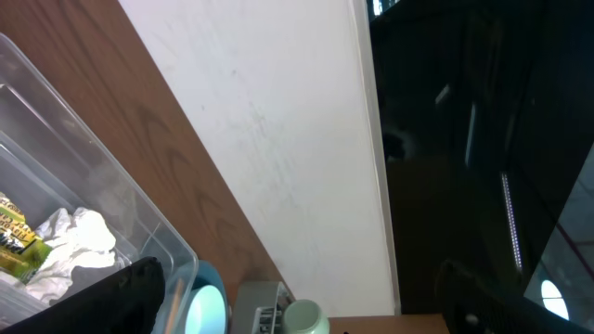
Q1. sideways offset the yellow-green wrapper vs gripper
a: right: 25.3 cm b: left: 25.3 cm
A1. b

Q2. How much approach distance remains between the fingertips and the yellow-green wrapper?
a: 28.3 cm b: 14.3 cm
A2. b

